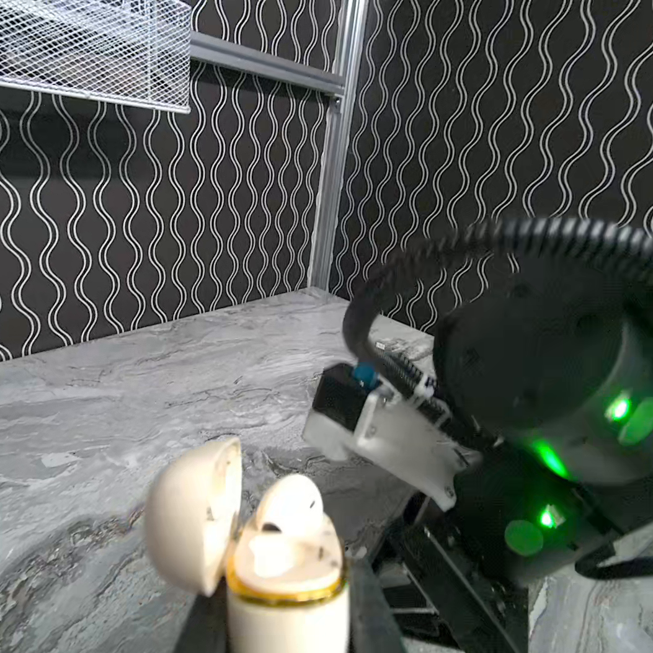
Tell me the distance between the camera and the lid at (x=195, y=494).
7.9 centimeters.
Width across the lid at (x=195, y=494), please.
1.8 centimeters.
